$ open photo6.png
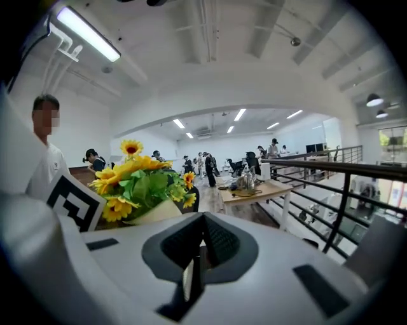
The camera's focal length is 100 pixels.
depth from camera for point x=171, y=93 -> ~5.9 ft
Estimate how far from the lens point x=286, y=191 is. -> ~2.8 ft
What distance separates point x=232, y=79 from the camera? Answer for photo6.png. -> ~5.6 ft
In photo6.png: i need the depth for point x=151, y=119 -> ~6.1 ft
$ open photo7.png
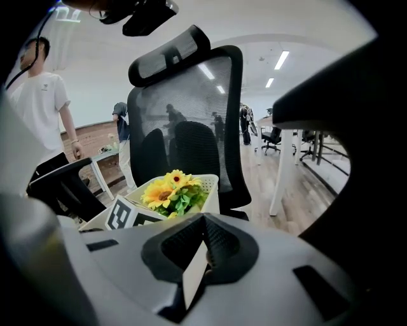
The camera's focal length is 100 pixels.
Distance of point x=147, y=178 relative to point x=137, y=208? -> ~0.9 ft
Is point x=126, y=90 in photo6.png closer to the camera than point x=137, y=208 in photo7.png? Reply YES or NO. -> NO
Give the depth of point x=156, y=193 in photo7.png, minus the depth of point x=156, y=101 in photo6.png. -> -5.3 ft
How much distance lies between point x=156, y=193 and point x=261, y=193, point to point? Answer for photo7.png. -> ~3.6 ft
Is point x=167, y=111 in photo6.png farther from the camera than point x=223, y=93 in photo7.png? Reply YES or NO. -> YES
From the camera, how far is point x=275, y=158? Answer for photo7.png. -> ~5.9 ft
